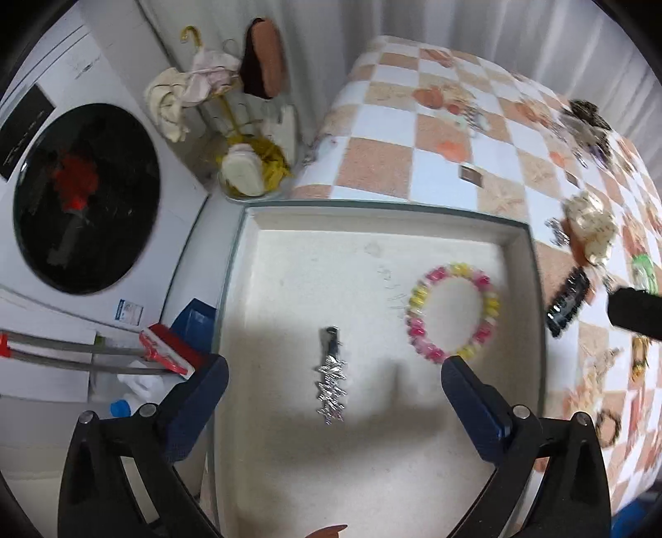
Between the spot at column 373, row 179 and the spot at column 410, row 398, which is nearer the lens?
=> spot at column 410, row 398
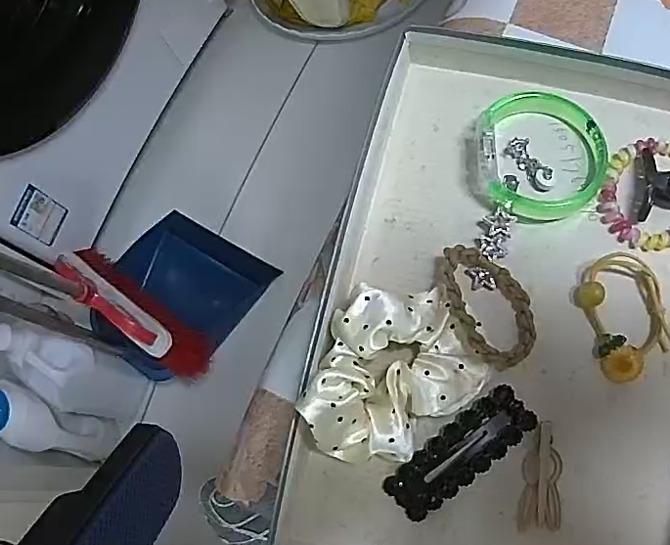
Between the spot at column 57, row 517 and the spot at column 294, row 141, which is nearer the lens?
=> spot at column 57, row 517
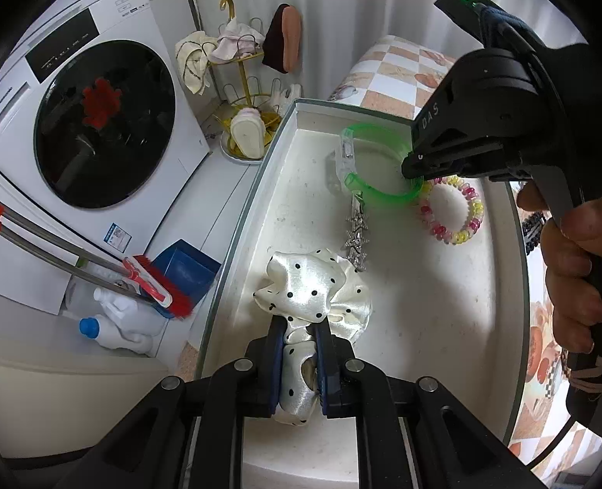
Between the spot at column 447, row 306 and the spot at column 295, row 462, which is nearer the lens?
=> spot at column 295, row 462
